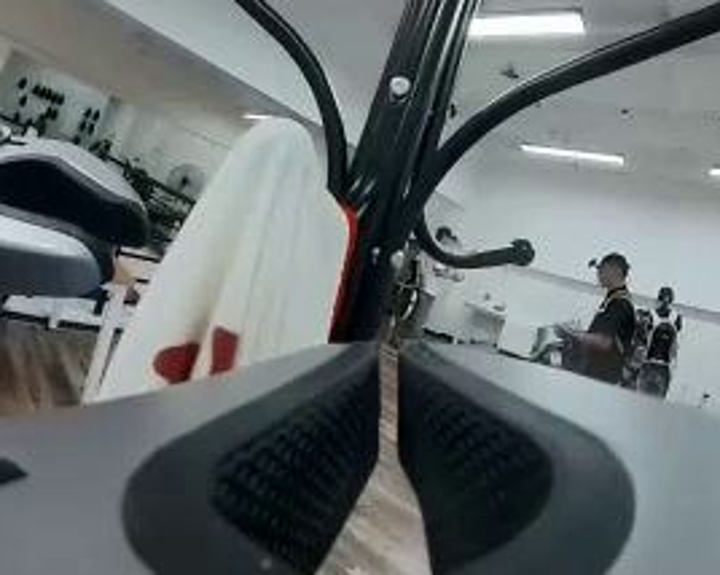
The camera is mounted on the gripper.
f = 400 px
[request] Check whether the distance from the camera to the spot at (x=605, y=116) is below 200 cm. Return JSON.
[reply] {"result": false}
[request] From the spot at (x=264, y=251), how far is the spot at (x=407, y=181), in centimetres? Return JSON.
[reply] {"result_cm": 12.7}
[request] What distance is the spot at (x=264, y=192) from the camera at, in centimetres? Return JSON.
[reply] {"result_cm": 12.7}
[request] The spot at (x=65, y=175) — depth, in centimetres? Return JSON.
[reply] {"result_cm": 18.4}
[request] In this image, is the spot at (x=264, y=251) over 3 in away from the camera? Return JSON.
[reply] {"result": true}
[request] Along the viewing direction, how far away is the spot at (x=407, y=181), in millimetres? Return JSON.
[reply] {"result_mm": 231}
